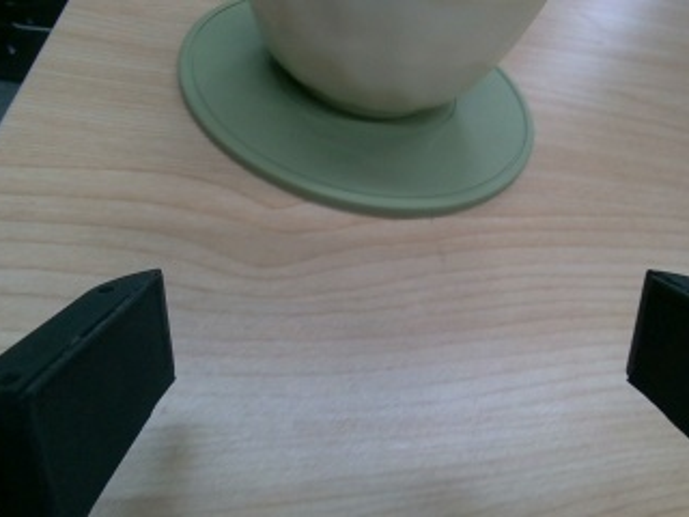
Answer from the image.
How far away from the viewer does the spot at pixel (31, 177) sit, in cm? It's about 14.8 cm away.
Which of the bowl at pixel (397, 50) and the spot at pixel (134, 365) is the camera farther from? The bowl at pixel (397, 50), by depth.
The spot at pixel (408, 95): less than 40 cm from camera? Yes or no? yes
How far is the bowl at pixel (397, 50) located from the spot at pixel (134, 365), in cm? About 12.2 cm apart.
